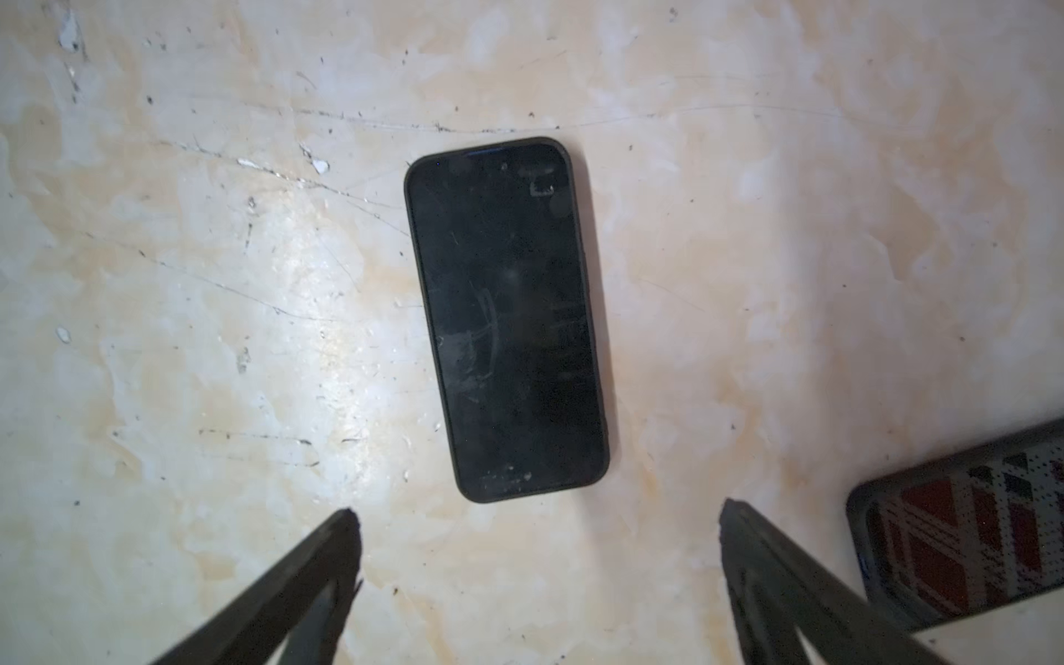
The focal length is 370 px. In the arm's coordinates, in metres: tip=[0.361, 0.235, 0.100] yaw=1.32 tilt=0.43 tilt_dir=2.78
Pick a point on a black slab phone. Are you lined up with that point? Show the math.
Black slab phone: pixel (506, 322)
Going straight down, the gripper lands at: (527, 430)
Offset right in the image: about -0.009 m
Offset up in the image: about 0.048 m
Image right, in the arm's axes = (cos(yaw), sin(yaw)) = (cos(1.32), sin(1.32)) = (0.248, 0.969)
Image up, in the arm's axes = (-sin(yaw), cos(yaw)) = (-0.969, 0.248)
Move = offset right * image right + offset up * image up = -0.009 * (0.248, 0.969) + 0.048 * (-0.969, 0.248) = (-0.049, 0.003) m
Target = tip + move = (0.361, 0.235) + (-0.049, 0.003) = (0.312, 0.238) m
Distance to move = sqrt((-0.049)^2 + 0.003^2) = 0.049 m
Lined up (within 0.02 m)? 0.049 >= 0.02, so no
